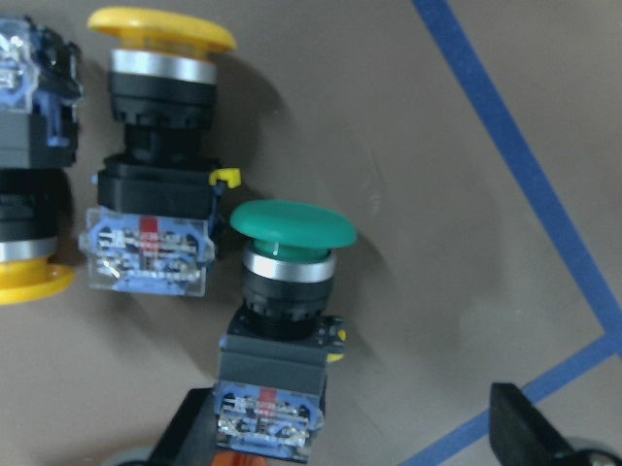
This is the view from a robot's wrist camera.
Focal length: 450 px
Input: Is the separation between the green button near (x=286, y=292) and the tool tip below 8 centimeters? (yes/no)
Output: yes
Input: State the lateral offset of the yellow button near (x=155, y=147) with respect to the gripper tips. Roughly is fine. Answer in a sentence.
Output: Seen from the wrist camera, the yellow button near (x=155, y=147) is offset from the fingertips by 0.06 meters left.
